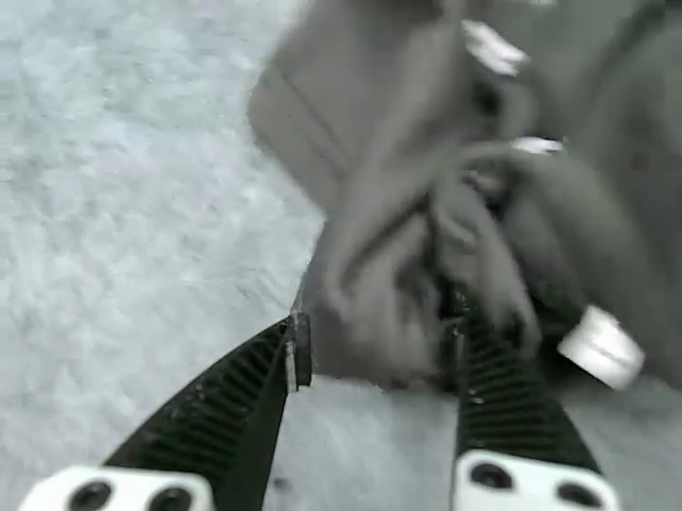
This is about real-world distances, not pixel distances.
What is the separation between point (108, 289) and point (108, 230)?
0.019 meters

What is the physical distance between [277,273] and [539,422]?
0.088 metres

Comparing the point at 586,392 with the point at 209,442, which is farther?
the point at 586,392

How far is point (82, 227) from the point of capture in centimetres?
15.8

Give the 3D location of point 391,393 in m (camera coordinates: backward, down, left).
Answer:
(-0.154, 0.046, -0.020)

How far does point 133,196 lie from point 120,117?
2.5cm

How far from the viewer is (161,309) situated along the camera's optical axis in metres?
0.157

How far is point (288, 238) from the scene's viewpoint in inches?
6.07

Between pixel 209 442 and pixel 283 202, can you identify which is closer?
pixel 209 442

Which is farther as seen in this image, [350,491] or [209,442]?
[350,491]

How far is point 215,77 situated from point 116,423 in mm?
116

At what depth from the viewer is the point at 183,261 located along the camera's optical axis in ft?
0.514

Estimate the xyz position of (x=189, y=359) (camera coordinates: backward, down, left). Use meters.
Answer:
(-0.157, 0.036, 0.045)

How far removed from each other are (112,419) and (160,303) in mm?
41

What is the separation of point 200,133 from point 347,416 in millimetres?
102

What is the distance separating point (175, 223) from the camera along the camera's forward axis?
0.156 m

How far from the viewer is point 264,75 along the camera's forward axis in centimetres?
15.2

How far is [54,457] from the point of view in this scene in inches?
6.33

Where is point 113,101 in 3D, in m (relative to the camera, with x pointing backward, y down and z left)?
(-0.155, -0.047, 0.068)

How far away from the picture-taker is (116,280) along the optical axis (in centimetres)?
15.8

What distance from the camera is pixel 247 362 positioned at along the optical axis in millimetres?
105
